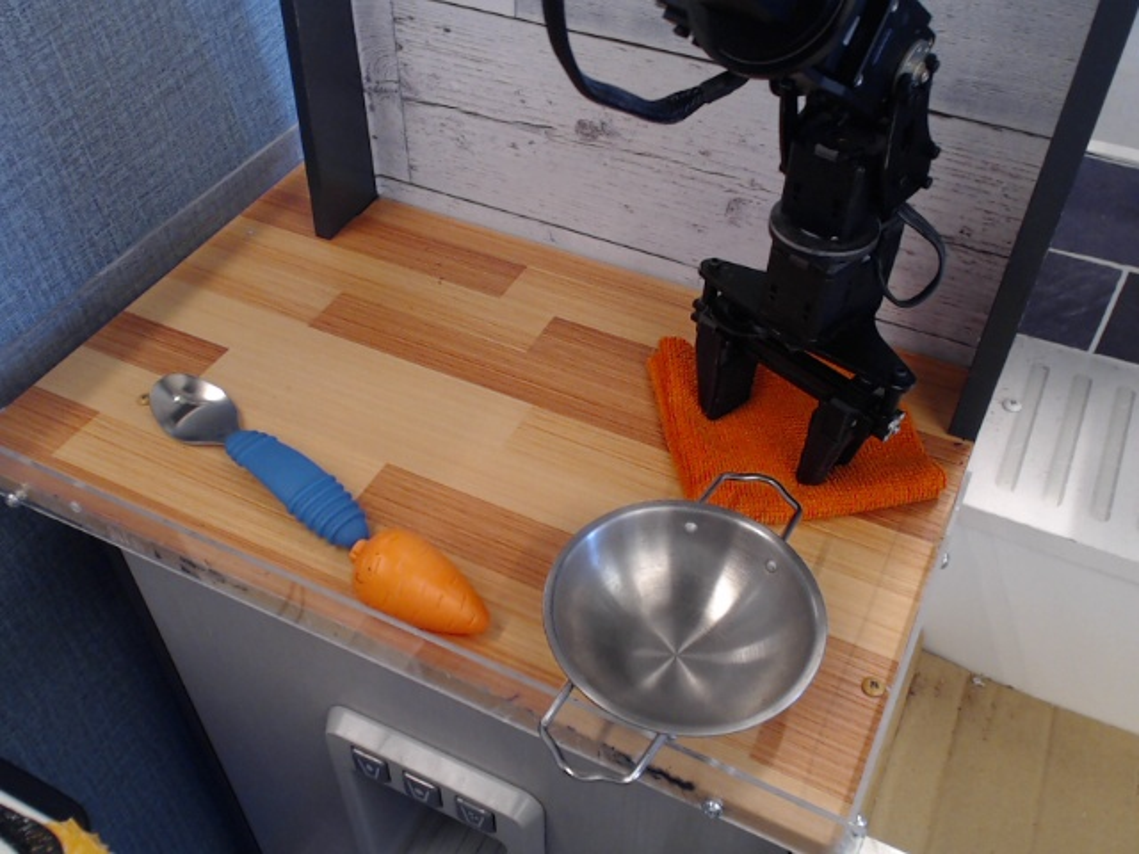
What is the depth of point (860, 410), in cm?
41.3
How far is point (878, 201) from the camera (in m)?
0.374
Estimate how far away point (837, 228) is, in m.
0.380
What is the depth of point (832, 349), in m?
0.412
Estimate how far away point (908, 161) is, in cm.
37.0
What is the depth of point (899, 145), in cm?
35.7
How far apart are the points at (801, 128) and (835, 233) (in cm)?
3.8
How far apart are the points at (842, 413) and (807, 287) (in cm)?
5.0
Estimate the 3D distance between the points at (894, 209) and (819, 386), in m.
0.077
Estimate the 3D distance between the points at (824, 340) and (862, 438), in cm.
5.0
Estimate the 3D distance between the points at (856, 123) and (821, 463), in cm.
13.2
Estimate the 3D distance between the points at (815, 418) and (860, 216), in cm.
8.2
